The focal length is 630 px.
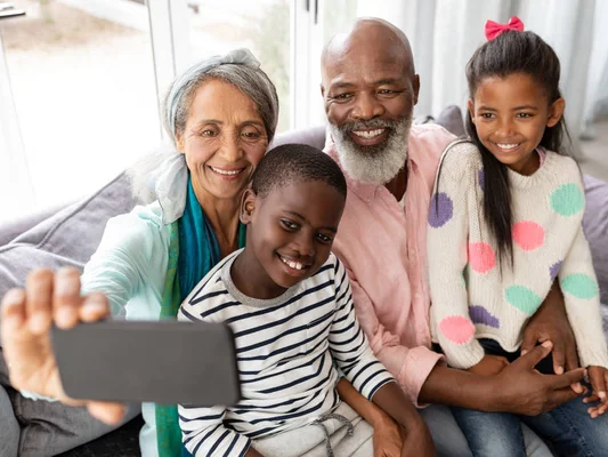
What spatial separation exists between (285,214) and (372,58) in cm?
50

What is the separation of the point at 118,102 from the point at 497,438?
201 centimetres

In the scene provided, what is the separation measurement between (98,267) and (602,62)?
12.2ft

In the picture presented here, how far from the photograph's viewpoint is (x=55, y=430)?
54.5 inches

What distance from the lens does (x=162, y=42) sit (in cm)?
245

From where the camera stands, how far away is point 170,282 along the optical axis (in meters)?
1.24

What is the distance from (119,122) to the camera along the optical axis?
2699 mm

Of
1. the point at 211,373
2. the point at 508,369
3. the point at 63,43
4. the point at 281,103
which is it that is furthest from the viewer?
the point at 281,103

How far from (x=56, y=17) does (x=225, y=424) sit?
175cm

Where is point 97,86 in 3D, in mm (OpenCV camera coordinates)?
(-844, -581, 2592)

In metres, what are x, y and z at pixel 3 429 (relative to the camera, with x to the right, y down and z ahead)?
(-0.61, 0.40, 1.28)

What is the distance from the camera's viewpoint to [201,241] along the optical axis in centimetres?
129

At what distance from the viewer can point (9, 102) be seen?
223 centimetres

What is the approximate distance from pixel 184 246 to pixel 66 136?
1554mm

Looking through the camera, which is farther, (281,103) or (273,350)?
(281,103)

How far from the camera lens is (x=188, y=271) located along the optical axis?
128 centimetres

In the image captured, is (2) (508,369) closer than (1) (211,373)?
No

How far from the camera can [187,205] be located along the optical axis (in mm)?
1301

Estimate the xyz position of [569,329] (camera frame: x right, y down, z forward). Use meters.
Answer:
(0.63, 0.24, 1.50)

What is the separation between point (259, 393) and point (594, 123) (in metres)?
3.70

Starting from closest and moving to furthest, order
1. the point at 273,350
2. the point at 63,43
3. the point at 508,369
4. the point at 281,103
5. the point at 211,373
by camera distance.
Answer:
the point at 211,373, the point at 273,350, the point at 508,369, the point at 63,43, the point at 281,103

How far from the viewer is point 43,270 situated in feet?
2.13
